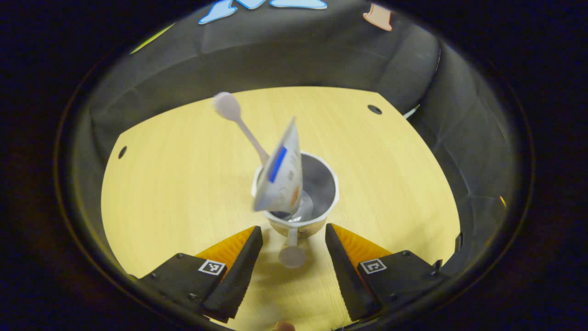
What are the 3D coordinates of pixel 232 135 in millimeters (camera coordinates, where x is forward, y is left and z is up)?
(322, 146, 88)

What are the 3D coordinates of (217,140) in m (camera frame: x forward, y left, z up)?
(0.312, 0.182, 0.074)

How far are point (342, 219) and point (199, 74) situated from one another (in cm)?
60.1

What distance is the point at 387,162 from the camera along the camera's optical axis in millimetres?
330

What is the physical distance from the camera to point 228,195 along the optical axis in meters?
0.250

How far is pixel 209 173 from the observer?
27.1cm

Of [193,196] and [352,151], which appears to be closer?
[193,196]

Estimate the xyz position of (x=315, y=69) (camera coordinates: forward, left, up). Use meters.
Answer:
(0.366, -0.071, 0.358)

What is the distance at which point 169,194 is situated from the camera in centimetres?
23.7

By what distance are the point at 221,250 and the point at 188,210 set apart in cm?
21.6

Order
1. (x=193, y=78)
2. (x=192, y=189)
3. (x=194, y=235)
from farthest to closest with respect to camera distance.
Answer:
(x=193, y=78), (x=192, y=189), (x=194, y=235)

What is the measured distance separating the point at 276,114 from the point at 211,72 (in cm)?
29.0

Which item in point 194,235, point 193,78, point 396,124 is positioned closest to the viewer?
point 194,235

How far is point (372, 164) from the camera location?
31.3 cm

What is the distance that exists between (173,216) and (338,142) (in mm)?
412

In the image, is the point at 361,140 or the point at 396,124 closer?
the point at 361,140

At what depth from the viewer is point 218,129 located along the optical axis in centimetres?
33.0

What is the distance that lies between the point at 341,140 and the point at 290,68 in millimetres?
302

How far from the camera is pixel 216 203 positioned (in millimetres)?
240

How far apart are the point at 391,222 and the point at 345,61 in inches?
21.07

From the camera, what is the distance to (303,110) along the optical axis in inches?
14.33

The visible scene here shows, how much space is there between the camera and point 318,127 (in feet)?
1.115

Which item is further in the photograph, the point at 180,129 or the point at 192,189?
the point at 180,129
